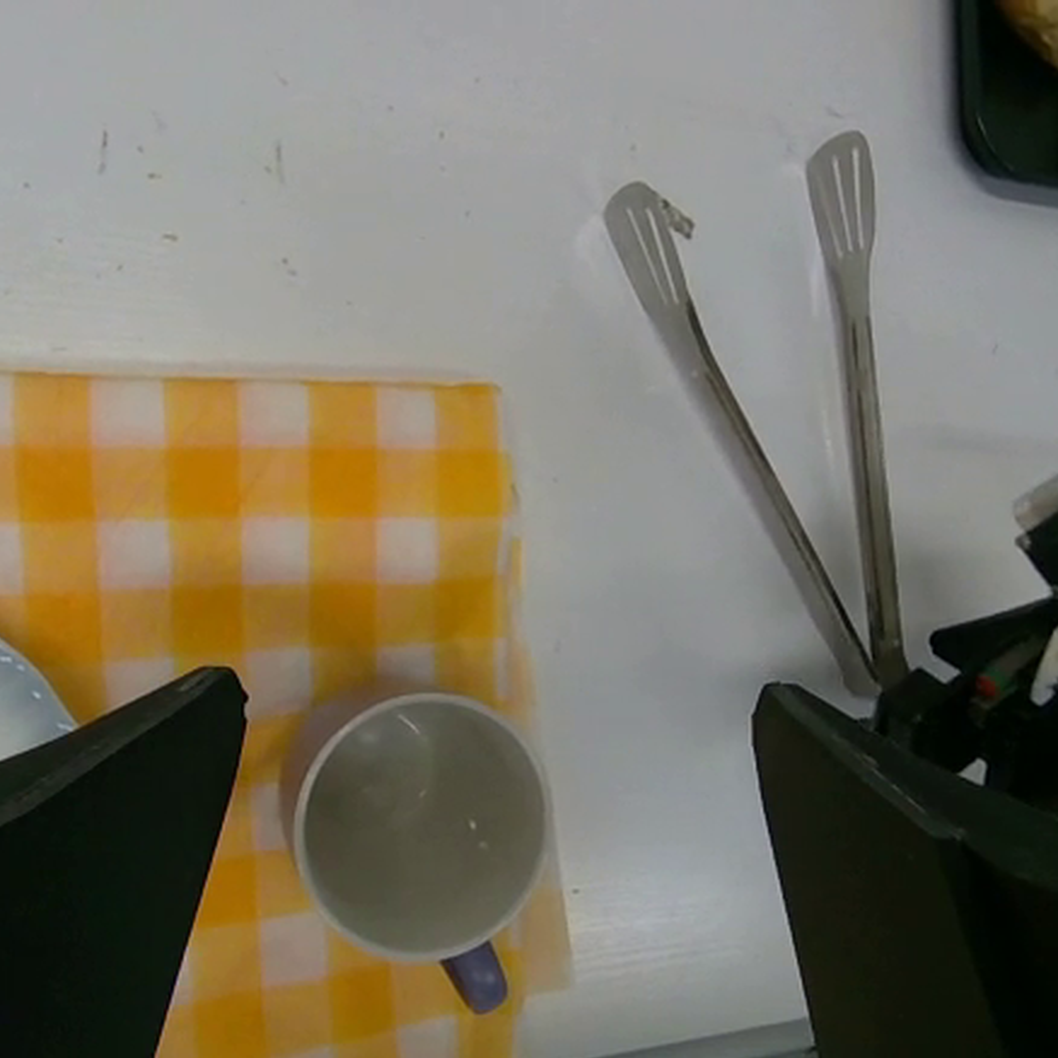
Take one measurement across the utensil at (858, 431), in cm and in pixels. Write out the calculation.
Physical size ≈ 26.8 cm
Opposite edges: (837, 137), (876, 672)
Apparent size = √((876 − 837)² + (672 − 137)²) = 536 px
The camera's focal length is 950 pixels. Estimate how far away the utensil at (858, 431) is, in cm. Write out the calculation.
Distance = focal length × physical size ÷ apparent size = 950 × 26.8 ÷ 536 = 47.5 cm
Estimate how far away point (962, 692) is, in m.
0.316
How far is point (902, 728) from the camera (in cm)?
31.6
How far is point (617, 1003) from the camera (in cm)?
42.2
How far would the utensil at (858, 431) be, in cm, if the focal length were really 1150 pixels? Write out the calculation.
Distance = focal length × physical size ÷ apparent size = 1150 × 26.8 ÷ 536 = 57.5 cm
